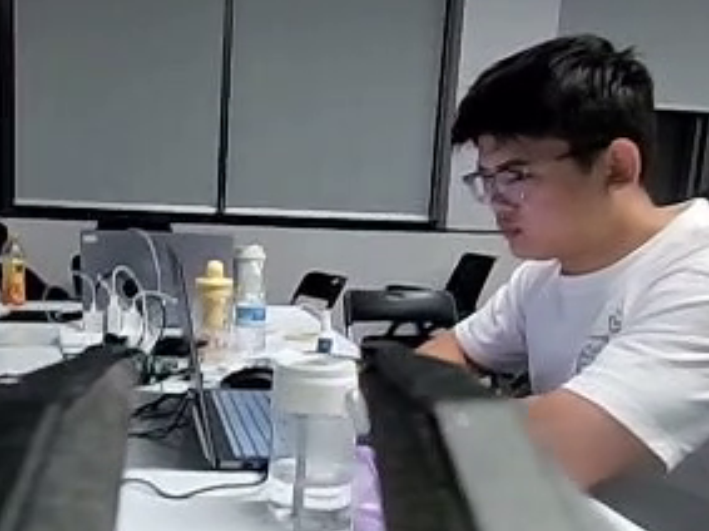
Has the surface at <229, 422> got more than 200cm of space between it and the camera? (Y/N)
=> N
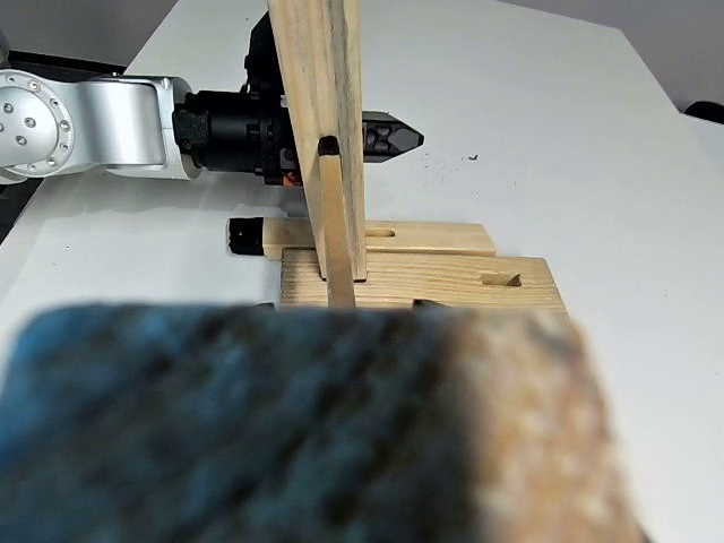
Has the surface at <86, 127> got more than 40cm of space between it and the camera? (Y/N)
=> N
